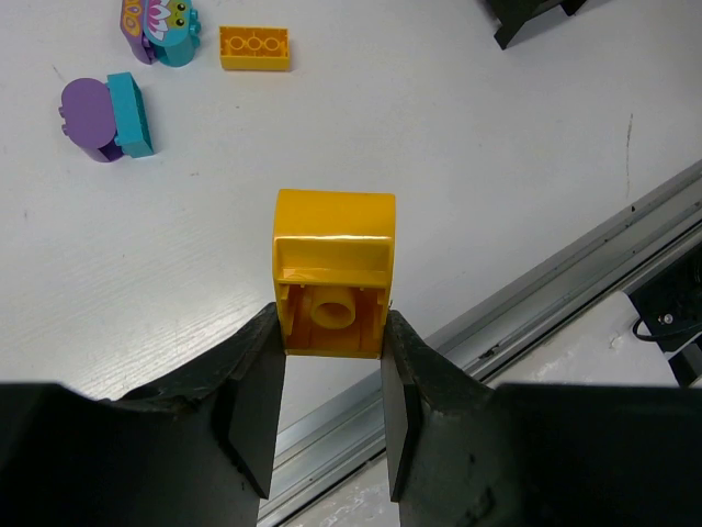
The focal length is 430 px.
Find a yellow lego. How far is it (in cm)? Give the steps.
Pixel: (332, 236)
Edge pixels: (273, 271), (391, 277)
Apparent size = sqrt((391 - 273)^2 + (277 - 271)^2) = 118 px
Real size ≈ 3.2 cm
Distance = focal length * real size / apparent size = 430 * 3.2 / 118 = 11.7 cm
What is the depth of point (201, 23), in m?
0.414
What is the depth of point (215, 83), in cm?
40.7
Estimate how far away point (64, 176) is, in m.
0.372
